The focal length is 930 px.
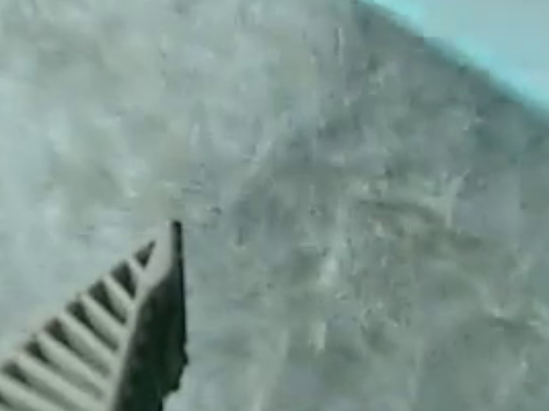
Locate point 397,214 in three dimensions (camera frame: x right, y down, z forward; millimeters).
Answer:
(24, 2, 182)

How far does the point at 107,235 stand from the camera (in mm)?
181

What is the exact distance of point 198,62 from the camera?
18.6 centimetres

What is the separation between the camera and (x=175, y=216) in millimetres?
182

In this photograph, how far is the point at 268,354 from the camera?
17.9cm

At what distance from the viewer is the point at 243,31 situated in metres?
0.187

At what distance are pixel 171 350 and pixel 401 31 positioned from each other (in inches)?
3.68

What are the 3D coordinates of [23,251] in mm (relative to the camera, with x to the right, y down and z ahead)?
(-48, 9, 181)

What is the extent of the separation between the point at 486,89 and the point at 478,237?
30mm

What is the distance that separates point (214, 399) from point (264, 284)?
0.076ft

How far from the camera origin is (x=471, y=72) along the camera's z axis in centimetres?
18.5

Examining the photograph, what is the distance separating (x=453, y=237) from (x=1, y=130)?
0.301 feet

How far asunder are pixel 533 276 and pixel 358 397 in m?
0.041

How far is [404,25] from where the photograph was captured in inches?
7.34

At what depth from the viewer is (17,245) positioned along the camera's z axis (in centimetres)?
18.1

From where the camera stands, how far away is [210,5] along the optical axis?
7.37 inches

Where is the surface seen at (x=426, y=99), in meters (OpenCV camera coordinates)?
(0.031, -0.021, 0.185)

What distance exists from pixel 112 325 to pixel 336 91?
3.53 inches
